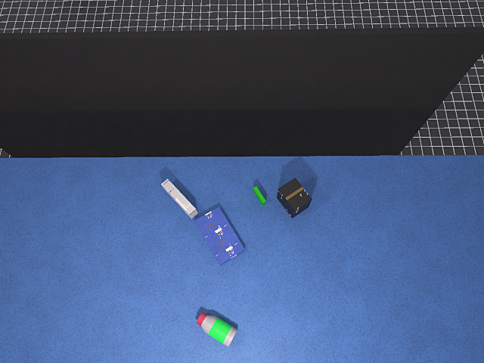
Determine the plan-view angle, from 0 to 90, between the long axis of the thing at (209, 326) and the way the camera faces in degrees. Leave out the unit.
57

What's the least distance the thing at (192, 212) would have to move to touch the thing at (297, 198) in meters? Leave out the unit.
0.216

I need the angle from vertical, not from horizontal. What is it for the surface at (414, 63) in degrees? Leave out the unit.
0

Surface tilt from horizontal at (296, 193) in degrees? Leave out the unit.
0

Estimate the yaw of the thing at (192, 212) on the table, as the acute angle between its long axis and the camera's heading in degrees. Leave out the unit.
40

